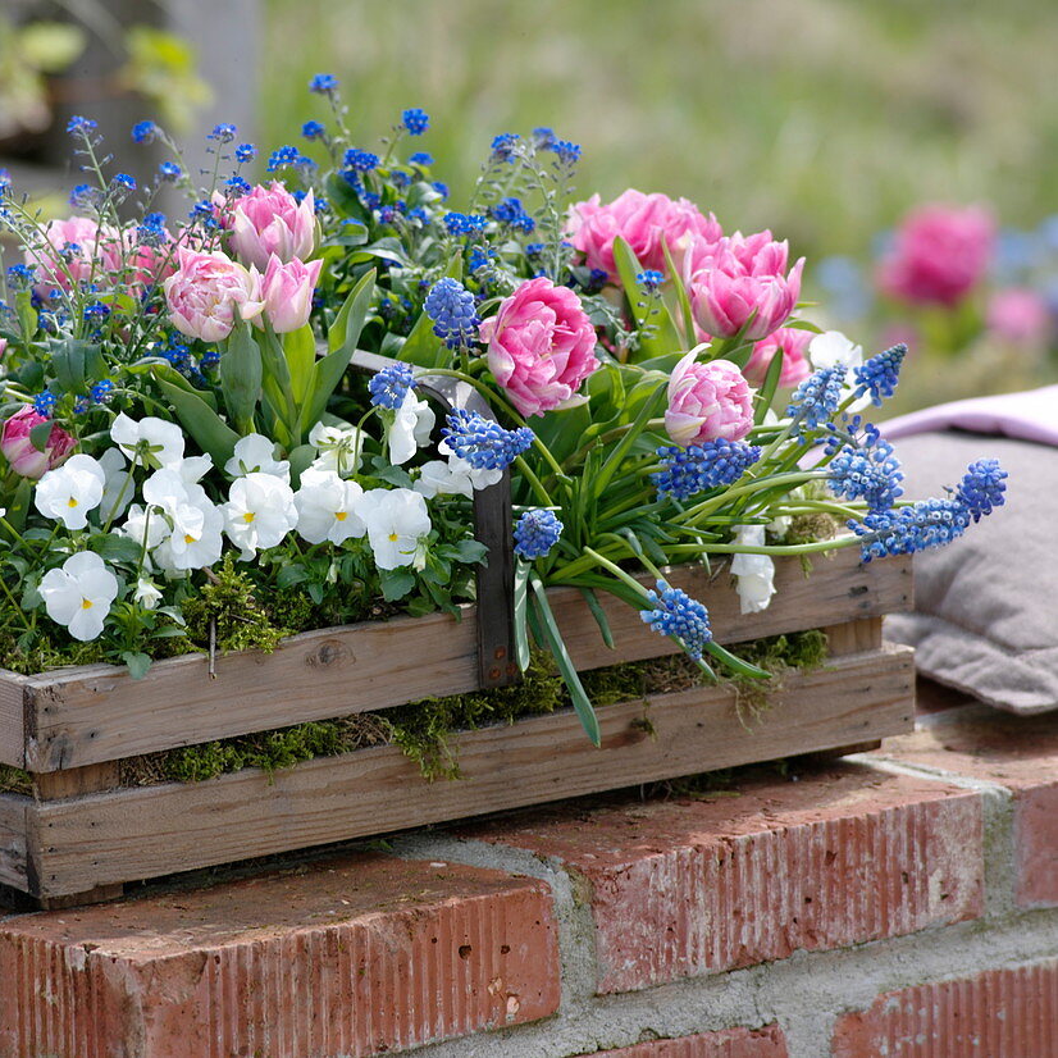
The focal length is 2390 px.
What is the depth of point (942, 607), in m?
1.430
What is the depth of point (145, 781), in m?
1.105
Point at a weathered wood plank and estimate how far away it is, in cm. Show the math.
Position in the image: (483, 766)
Edge pixels: (40, 851), (913, 689)
Size in the image = √((913 − 40)² + (851 − 689)²) = 888 px
Real size ≈ 44.0 cm
Depth = focal length × real size / size in the image = 2390 × 44.0 / 888 = 118.4 cm
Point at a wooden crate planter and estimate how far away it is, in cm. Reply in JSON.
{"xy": [283, 691], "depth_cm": 112.2}
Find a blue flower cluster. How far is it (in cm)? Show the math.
Position in the image: (702, 466)
Edge pixels: (652, 479), (761, 450)
Size in the image = √((761 − 652)² + (479 − 450)²) = 113 px
Real size ≈ 5.4 cm
Depth = focal length × real size / size in the image = 2390 × 5.4 / 113 = 114.2 cm
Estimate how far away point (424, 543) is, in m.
1.131
